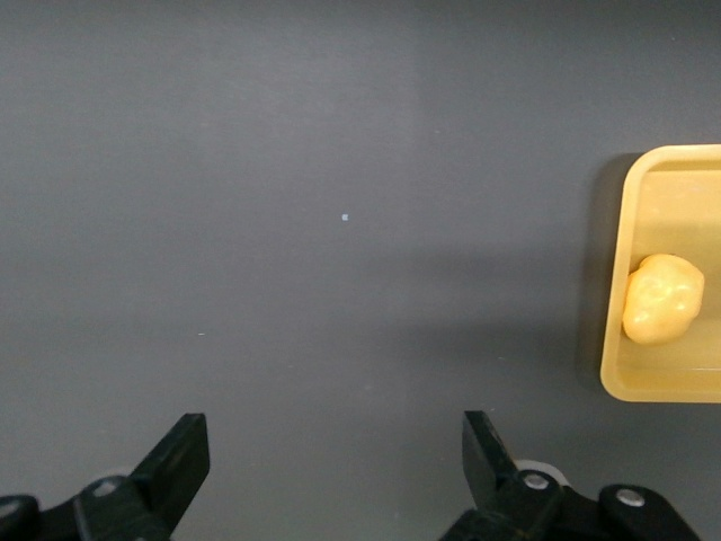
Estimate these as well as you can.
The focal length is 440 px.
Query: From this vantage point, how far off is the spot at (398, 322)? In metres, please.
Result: 0.489m.
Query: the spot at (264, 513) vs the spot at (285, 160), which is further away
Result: The spot at (264, 513).
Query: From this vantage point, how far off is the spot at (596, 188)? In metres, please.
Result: 0.438m.
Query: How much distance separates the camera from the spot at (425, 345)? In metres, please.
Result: 0.494m.
